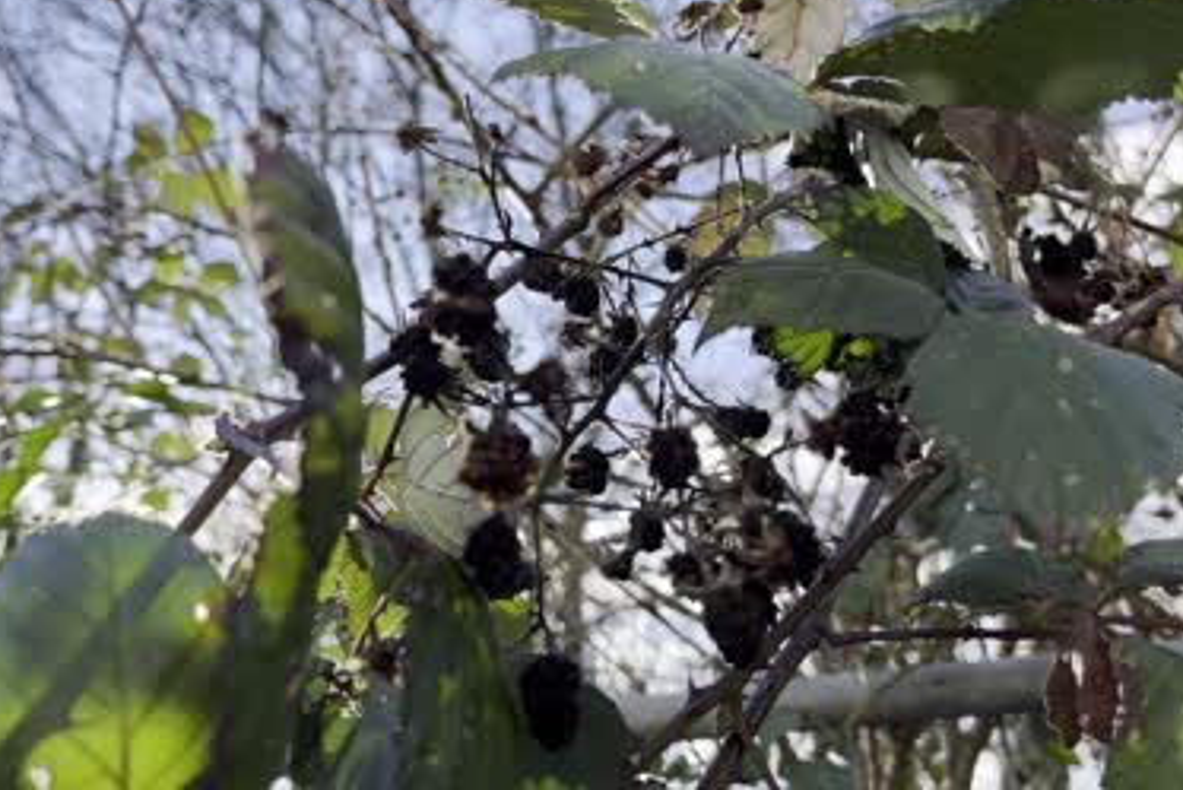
Actual length of the blackberry at pixel column 553, row 699, please. 17 millimetres
What's the depth of the blackberry at pixel column 553, row 699 in this frame? 438 millimetres
Judging by the image, how wide do you think the blackberry at pixel column 553, row 699 is? 11 millimetres
Give me the depth of the serrated leaf at pixel column 686, row 90. 455 millimetres
how far is it the blackberry at pixel column 553, row 699 to the serrated leaf at pixel column 686, row 90 113 millimetres
